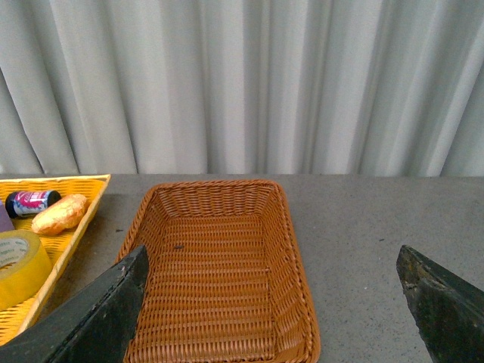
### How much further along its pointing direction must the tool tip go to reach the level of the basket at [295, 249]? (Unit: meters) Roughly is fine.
0.23

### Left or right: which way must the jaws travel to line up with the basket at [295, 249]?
right

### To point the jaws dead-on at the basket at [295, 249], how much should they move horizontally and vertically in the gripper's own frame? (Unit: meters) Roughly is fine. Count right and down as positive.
(0.06, 0.21)

